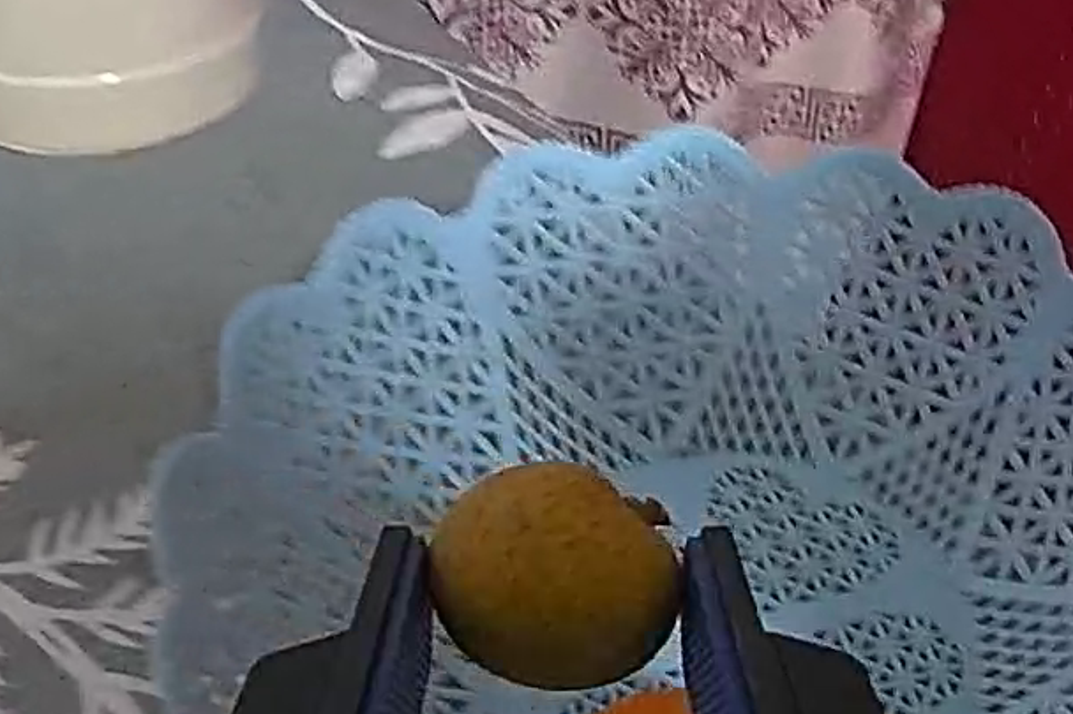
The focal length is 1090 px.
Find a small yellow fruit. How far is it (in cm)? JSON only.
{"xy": [555, 580], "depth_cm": 11.3}
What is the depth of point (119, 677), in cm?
19.7
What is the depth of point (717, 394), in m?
0.26
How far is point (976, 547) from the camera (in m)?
0.23
